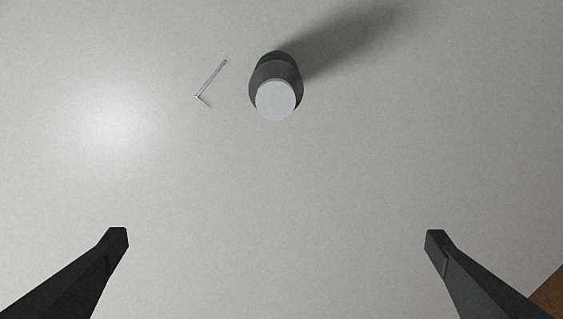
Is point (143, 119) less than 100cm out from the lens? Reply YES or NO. YES
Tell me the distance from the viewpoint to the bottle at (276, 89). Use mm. 293
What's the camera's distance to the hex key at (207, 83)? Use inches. 17.2
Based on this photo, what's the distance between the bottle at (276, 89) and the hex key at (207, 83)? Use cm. 16.5
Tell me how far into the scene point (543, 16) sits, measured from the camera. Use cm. 41.7
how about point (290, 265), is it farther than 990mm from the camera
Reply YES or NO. NO
